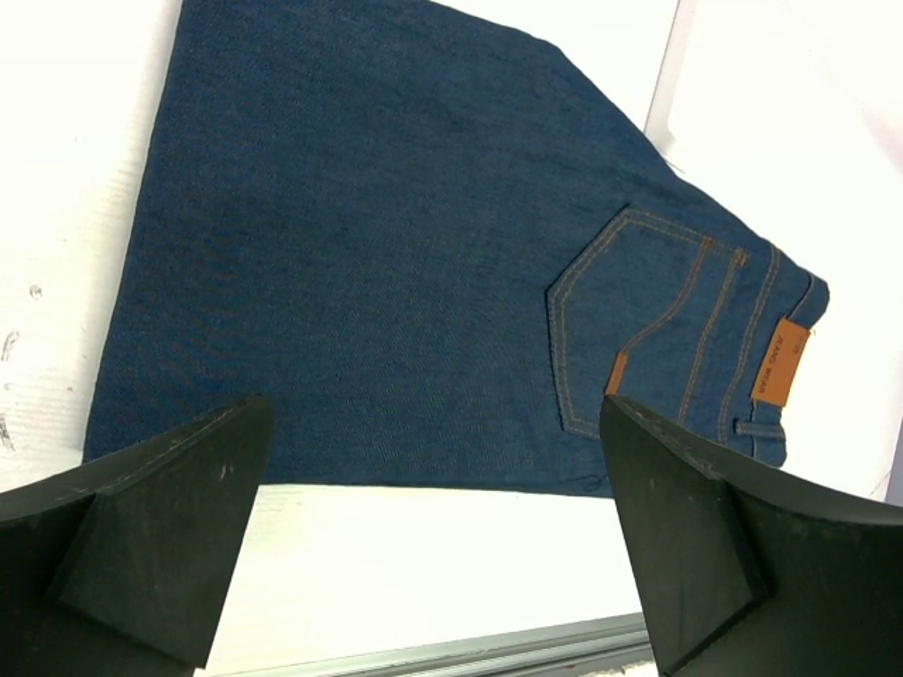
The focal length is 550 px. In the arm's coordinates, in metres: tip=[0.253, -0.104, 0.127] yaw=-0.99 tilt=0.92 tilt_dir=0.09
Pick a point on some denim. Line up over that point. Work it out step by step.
Denim: at (405, 233)
Where the gripper would land: (301, 358)
Gap right in the image ≈ 0.055 m
Gap up in the image ≈ 0.060 m
Image right, in the arm's axes = (cos(yaw), sin(yaw)) = (cos(-0.99), sin(-0.99)) = (0.549, -0.836)
Image up, in the arm's axes = (-sin(yaw), cos(yaw)) = (0.836, 0.549)
Move = gap right × image right + gap up × image up = 0.055 × (0.549, -0.836) + 0.060 × (0.836, 0.549) = (0.080, -0.013) m
Goal = tip + move = (0.253, -0.104) + (0.080, -0.013) = (0.333, -0.117) m
Length of the move = √(0.080² + (-0.013)²) = 0.081 m
Lined up before moving (within 0.02 m)? 0.081 ≥ 0.02, so no
